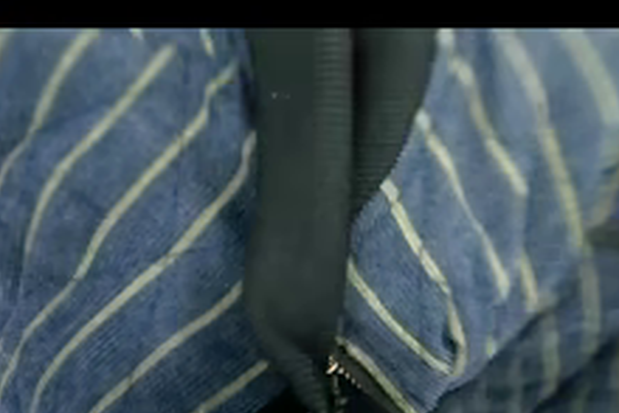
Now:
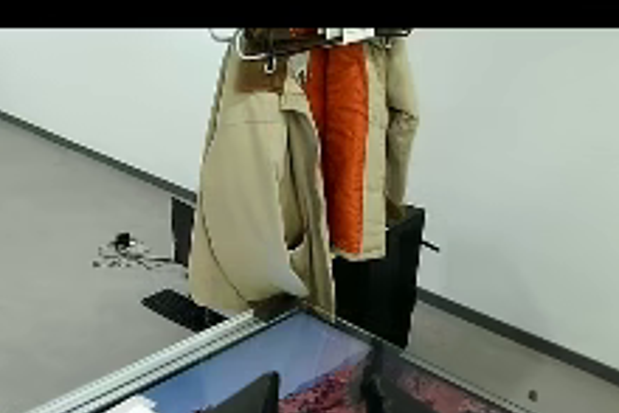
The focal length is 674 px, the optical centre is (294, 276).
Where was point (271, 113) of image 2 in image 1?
out of view
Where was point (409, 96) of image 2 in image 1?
out of view
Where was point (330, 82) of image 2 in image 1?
out of view
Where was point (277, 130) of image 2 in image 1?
out of view
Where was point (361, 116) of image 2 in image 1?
out of view
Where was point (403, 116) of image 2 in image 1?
out of view
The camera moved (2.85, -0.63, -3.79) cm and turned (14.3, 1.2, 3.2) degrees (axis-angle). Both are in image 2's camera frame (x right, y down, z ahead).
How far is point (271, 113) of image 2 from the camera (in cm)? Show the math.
Match in image 1: out of view, so can't triangulate
Depth ≈ 117.8 cm
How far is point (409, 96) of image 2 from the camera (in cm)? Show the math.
Match in image 1: out of view, so can't triangulate
Depth ≈ 138.5 cm
